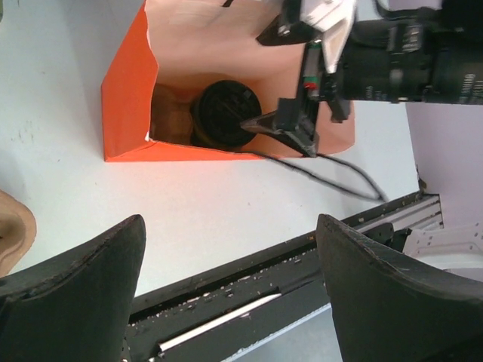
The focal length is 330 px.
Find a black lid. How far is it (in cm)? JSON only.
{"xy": [228, 105], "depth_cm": 42.1}
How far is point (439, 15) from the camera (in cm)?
18.7
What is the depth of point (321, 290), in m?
0.648
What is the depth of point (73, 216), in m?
0.443
